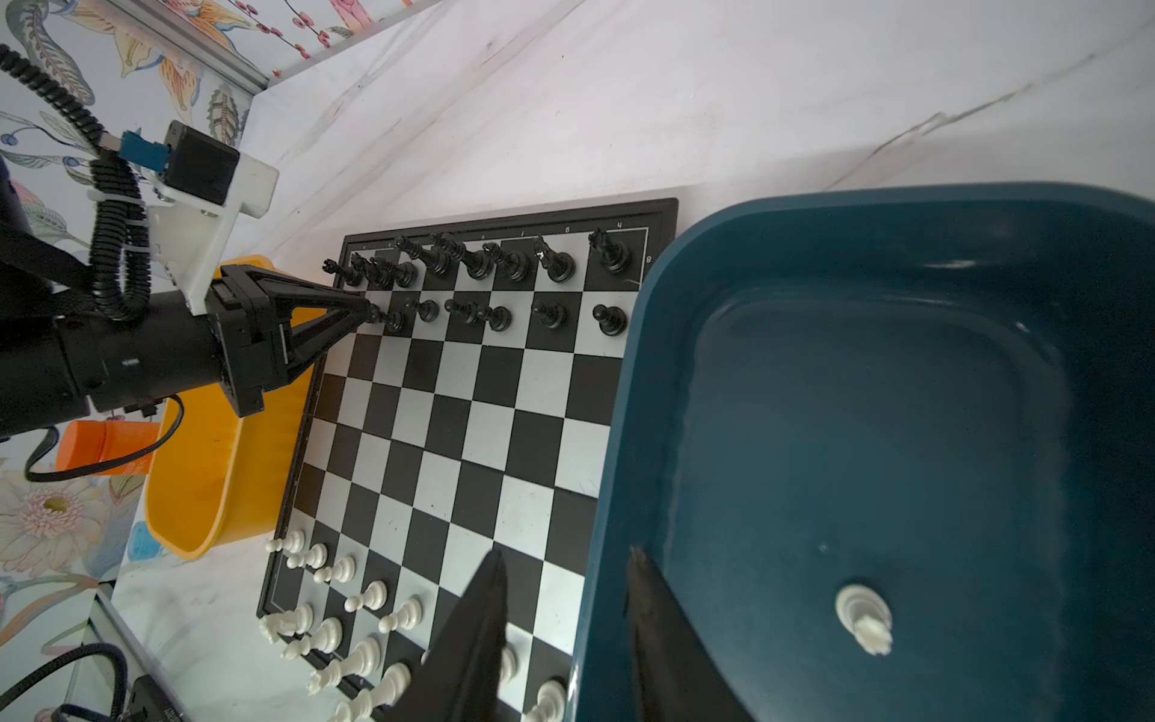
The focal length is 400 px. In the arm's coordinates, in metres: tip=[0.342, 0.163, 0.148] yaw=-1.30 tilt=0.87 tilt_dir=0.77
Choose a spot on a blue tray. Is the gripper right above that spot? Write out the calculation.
Blue tray: at (937, 250)
Going straight down, the gripper lands at: (685, 511)
Offset right in the image ≈ 0.108 m
Offset up in the image ≈ 0.094 m
Image right, in the arm's axes = (cos(yaw), sin(yaw)) = (cos(-1.30), sin(-1.30)) = (0.267, -0.964)
Image up, in the arm's axes = (-sin(yaw), cos(yaw)) = (0.964, 0.267)
Move = offset right × image right + offset up × image up = 0.108 × (0.267, -0.964) + 0.094 × (0.964, 0.267) = (0.119, -0.079) m
New position = tip + move = (0.342, 0.163) + (0.119, -0.079) = (0.461, 0.084) m
Length of the move = √(0.119² + (-0.079)²) = 0.143 m
Lined up (within 0.02 m)? 0.143 ≥ 0.02, so no
